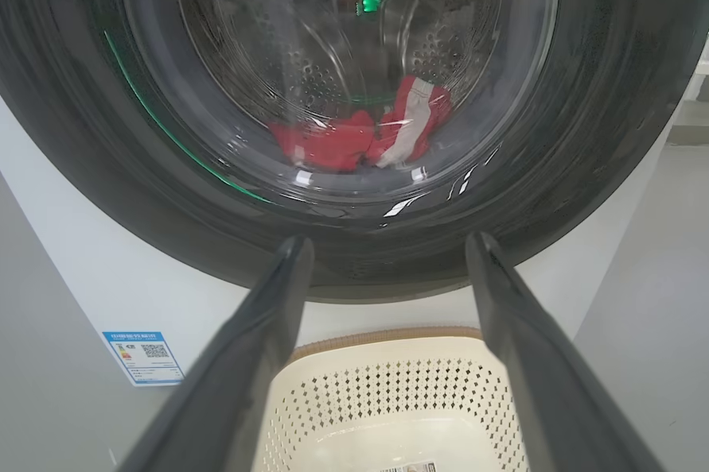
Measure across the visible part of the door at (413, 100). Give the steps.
Actual size: about 45.4 cm
Endpoints: (5, 100), (679, 100)
Size in the image = 679 - 5 = 674 px
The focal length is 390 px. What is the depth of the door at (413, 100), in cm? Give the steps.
Distance = focal length * actual size / size in the image = 390 * 45.4 / 674 = 26.3 cm
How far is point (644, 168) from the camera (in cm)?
36.9
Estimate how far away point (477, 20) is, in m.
0.328
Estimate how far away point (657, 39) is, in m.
0.259
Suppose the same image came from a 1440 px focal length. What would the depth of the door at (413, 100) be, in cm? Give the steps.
Distance = focal length * actual size / size in the image = 1440 * 45.4 / 674 = 97.0 cm
